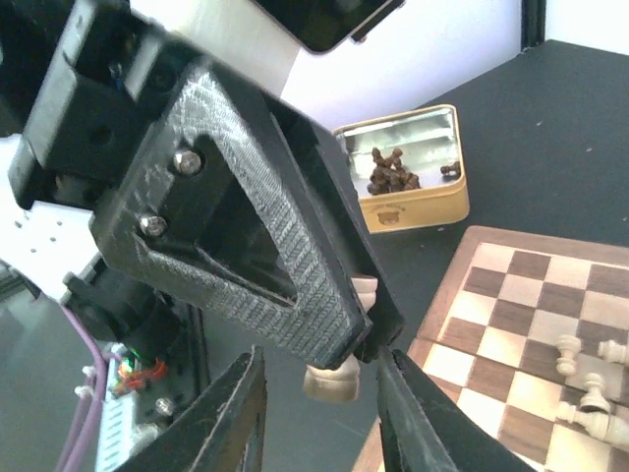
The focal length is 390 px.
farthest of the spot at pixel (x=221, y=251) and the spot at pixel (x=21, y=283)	the spot at pixel (x=21, y=283)
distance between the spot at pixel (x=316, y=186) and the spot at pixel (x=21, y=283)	33 inches
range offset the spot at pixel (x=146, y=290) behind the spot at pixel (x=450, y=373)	4 inches
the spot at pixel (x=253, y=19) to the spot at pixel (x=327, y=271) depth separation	1 inch
